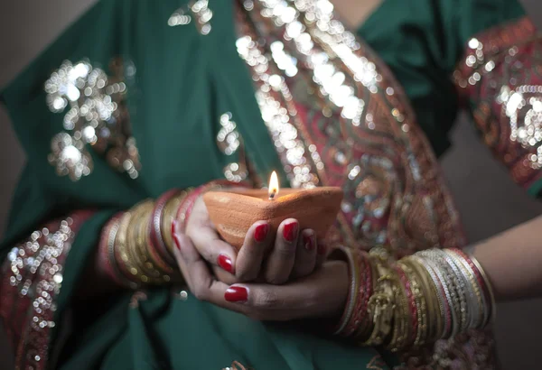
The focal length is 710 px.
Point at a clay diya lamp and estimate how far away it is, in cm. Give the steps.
Pixel: (272, 209)
Edge pixels: (209, 213), (339, 206)
Span in pixels = sqrt((339 - 209)^2 + (213 - 206)^2) = 130 px
Actual span: about 8.0 cm
Depth = focal length * actual span / span in pixels = 710 * 8.0 / 130 = 43.7 cm
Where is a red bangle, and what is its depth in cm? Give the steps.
Pixel: (366, 298)
Edge pixels: (363, 337), (366, 254)
Span in pixels = sqrt((366 - 363)^2 + (337 - 254)^2) = 83 px
Actual span: about 5.9 cm
Depth = focal length * actual span / span in pixels = 710 * 5.9 / 83 = 50.5 cm
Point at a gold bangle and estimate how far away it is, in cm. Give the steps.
Pixel: (380, 300)
Edge pixels: (379, 345), (382, 248)
Span in pixels = sqrt((382 - 379)^2 + (345 - 248)^2) = 97 px
Actual span: about 6.8 cm
Depth = focal length * actual span / span in pixels = 710 * 6.8 / 97 = 49.8 cm
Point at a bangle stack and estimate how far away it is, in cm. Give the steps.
Pixel: (414, 298)
Edge pixels: (347, 305), (491, 291)
Span in pixels = sqrt((491 - 347)^2 + (305 - 291)^2) = 145 px
Actual span: about 10.4 cm
Depth = focal length * actual span / span in pixels = 710 * 10.4 / 145 = 50.9 cm
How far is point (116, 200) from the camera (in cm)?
63.5
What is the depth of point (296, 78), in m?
0.635
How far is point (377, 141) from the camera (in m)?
0.618
